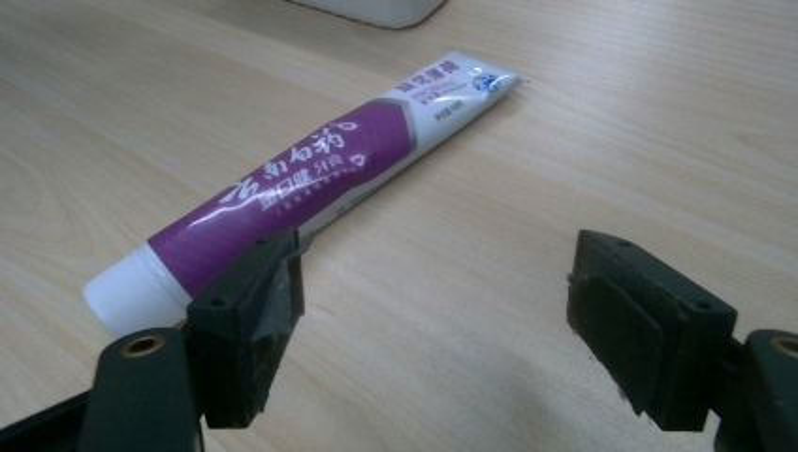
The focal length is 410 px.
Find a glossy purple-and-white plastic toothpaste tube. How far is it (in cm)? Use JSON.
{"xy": [315, 181], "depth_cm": 15.1}
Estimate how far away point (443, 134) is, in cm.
18.2
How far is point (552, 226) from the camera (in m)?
0.16
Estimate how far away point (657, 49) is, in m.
0.22
